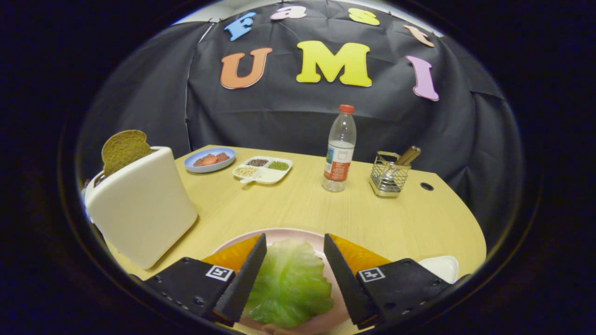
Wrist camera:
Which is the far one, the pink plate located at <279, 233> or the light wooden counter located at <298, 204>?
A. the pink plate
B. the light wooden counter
B. the light wooden counter
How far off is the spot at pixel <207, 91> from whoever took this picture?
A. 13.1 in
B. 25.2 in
B. 25.2 in
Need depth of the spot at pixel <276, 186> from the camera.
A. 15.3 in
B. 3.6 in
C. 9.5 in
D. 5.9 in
A. 15.3 in
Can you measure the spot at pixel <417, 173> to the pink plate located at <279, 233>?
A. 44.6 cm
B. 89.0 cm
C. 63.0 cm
C. 63.0 cm
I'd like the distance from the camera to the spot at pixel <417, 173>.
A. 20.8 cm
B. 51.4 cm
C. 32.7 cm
B. 51.4 cm
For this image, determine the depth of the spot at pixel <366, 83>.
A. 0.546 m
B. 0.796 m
A. 0.546 m
